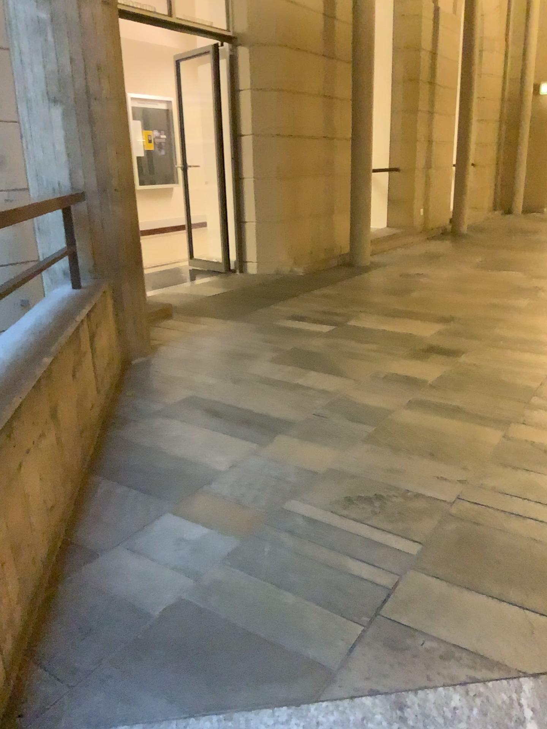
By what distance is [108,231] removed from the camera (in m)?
3.09

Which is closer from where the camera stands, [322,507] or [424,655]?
[424,655]

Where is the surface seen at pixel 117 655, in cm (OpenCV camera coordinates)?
(-35, 68, 137)

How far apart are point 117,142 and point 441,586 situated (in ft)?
8.28

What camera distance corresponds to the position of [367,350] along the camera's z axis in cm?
351

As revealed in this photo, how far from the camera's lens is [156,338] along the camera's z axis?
3.81 meters

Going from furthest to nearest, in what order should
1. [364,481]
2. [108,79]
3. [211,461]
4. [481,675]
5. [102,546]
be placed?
[108,79] → [211,461] → [364,481] → [102,546] → [481,675]

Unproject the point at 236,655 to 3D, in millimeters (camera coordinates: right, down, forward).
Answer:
(-81, 671, 1360)

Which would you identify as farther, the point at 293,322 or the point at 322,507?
the point at 293,322

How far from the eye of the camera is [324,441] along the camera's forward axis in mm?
2389

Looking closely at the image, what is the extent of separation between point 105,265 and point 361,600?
2212 mm

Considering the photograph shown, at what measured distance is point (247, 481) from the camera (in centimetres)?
210

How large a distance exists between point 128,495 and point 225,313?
2.50m

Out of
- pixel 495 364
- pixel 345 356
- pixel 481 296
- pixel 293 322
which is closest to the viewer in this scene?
pixel 495 364

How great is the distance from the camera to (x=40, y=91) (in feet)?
9.34

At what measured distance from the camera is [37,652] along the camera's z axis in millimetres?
1385

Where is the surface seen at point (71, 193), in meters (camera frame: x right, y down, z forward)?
(-0.97, -0.79, 2.92)

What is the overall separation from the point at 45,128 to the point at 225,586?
2347 mm

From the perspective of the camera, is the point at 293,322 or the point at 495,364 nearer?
the point at 495,364

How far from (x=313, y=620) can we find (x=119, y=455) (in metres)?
1.12

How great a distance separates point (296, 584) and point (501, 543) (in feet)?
1.98

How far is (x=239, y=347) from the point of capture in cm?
361

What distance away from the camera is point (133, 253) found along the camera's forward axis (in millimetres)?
3357
